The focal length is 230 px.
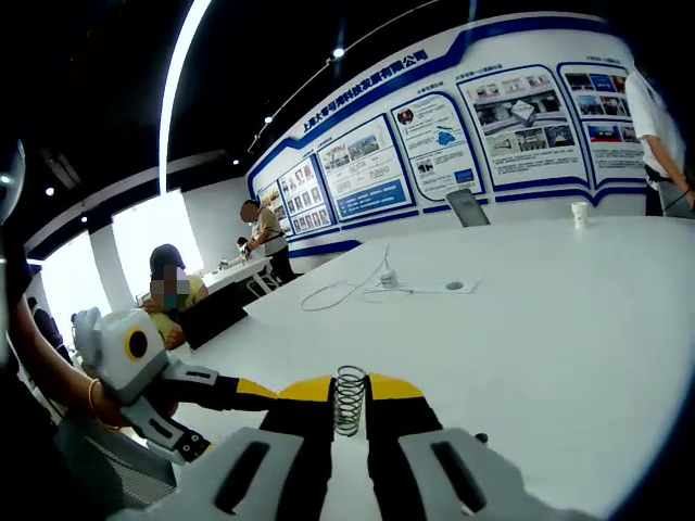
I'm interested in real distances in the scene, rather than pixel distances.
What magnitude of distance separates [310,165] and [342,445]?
3350 millimetres

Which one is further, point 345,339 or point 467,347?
point 345,339

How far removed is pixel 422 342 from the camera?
0.323m

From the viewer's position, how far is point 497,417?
0.154 meters

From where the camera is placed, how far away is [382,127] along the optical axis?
209.1 centimetres

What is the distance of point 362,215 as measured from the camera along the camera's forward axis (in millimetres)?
2815

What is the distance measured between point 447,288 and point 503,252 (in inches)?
9.71

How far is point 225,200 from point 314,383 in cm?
517.7

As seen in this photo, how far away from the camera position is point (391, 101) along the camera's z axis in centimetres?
187.6

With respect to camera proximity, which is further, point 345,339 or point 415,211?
point 415,211

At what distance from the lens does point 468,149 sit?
1652 mm

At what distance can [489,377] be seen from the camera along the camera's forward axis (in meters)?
0.208

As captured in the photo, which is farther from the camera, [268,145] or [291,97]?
[268,145]

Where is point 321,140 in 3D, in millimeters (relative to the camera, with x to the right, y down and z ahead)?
(-395, -1700, 2690)

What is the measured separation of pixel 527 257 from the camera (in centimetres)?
45.0

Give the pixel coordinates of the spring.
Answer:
(348,396)

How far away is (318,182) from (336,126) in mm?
873

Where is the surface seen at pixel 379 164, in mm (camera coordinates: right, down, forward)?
(308, -1148, 2334)
